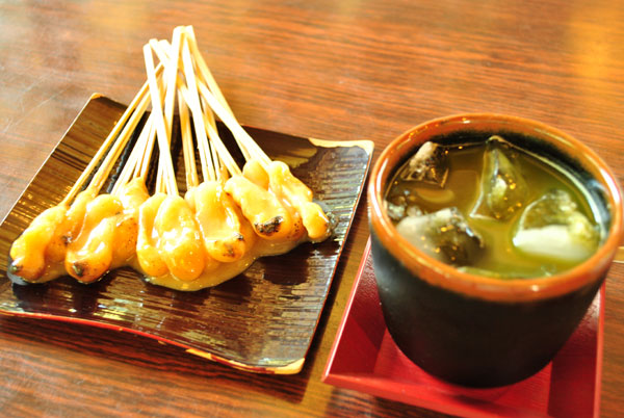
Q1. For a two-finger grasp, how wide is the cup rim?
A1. 7.7 centimeters

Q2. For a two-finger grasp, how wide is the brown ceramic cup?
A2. 8.6 centimeters

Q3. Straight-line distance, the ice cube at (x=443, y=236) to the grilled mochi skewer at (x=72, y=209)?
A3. 18.8 centimeters

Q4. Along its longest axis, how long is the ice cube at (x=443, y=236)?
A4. 2.8 centimeters

